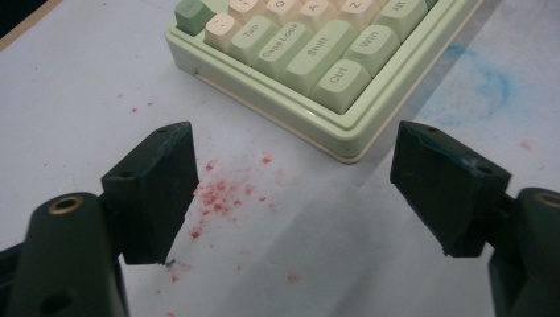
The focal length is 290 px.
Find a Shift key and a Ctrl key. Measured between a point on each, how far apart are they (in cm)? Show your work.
Shift key: pixel (320, 54), depth ~ 13.0 cm
Ctrl key: pixel (345, 81), depth ~ 12.1 cm
Gap in the image plane ~ 1.7 cm
Depth gap = 13.0 - 12.1 = 0.9 cm
Total distance = sqrt(gap in the image plane**2 + depth gap**2) = sqrt(1.7**2 + 0.9**2) = 1.9 cm
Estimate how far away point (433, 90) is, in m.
0.139
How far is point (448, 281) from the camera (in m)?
0.102
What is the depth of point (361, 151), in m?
0.129
